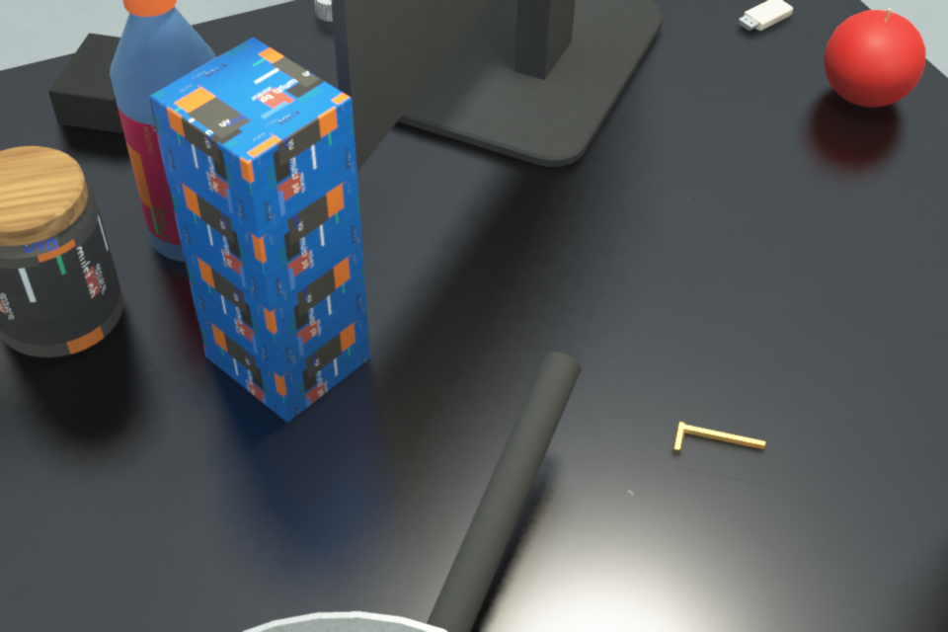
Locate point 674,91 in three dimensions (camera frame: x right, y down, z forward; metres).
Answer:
(0.153, -0.171, 0.973)

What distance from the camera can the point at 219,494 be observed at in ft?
2.369

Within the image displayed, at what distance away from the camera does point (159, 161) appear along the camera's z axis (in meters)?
0.780

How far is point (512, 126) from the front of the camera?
3.041ft

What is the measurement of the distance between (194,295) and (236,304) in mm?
49

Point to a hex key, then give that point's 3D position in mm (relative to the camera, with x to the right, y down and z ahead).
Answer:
(712,435), at (140, 71, 750)

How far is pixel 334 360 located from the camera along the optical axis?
759 mm

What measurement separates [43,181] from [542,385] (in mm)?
309

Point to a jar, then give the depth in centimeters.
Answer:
(52,257), 72.4 centimeters

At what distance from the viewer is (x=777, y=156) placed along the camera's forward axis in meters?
0.924

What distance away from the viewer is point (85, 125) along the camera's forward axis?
0.932 m

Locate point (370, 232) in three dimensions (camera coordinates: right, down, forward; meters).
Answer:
(-0.070, -0.057, 0.866)

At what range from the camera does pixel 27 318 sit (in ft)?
2.473

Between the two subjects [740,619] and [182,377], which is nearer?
[740,619]

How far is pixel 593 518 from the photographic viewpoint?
2.344 feet

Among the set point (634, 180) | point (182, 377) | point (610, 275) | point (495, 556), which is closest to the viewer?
point (495, 556)

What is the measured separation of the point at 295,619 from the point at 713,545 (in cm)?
23.5

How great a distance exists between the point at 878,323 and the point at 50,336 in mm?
516

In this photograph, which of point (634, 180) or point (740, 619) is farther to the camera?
point (634, 180)
